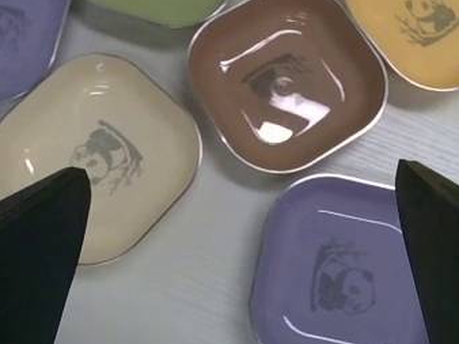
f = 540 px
Need depth of the purple plate at pixel (x=334, y=310) from the camera. Answer: Approximately 402 mm.
How much is the width of the brown plate at pixel (x=289, y=82)? Answer: Approximately 140 mm.
